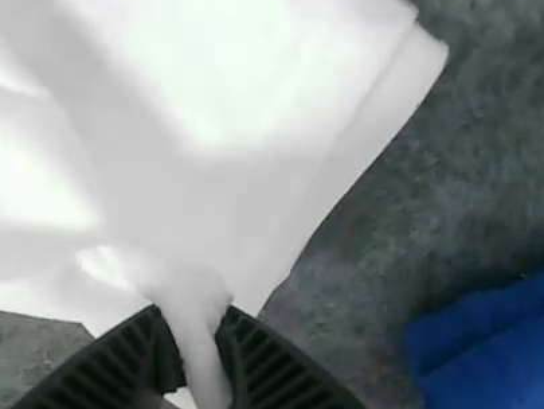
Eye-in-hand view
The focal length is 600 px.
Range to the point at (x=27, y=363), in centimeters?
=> 20 cm
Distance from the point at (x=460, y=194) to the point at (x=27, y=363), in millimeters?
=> 148 mm
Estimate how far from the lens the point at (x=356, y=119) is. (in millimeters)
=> 149 mm
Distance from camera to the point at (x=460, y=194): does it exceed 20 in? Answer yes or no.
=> no
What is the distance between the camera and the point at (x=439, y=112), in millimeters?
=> 166 mm
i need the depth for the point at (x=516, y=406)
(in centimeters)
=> 16 cm
